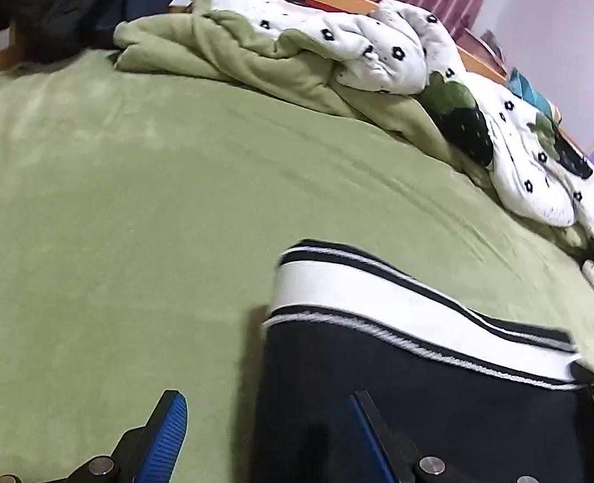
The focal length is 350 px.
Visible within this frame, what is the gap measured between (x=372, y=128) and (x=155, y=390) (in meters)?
0.584

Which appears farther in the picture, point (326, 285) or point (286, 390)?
point (326, 285)

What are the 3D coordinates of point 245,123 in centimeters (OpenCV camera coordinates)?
(-6.8, -16.6, 46.0)

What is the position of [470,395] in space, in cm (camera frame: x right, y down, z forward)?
(11.4, 9.2, 18.6)

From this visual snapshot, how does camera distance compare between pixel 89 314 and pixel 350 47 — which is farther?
pixel 350 47

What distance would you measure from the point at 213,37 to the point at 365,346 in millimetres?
584

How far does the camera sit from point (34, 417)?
12.5 cm

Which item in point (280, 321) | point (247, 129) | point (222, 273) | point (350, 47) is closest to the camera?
point (280, 321)

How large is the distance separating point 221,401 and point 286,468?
6.2 centimetres

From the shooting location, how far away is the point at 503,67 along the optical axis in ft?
5.651

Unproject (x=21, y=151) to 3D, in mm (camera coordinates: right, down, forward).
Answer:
(-292, -116, 282)

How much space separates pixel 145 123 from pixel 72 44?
1.254 ft

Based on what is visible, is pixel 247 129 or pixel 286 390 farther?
pixel 247 129

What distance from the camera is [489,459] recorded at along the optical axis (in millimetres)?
161

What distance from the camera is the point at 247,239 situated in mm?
284

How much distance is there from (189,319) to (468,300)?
0.945ft

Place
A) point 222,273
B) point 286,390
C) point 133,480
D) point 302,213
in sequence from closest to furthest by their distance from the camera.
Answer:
point 133,480, point 286,390, point 222,273, point 302,213

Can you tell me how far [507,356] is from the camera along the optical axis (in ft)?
0.702

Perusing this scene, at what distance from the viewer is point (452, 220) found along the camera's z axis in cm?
46.4

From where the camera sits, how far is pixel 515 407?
193 millimetres

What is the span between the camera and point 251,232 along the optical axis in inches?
11.53

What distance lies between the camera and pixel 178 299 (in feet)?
0.712

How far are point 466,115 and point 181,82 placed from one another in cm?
52.5
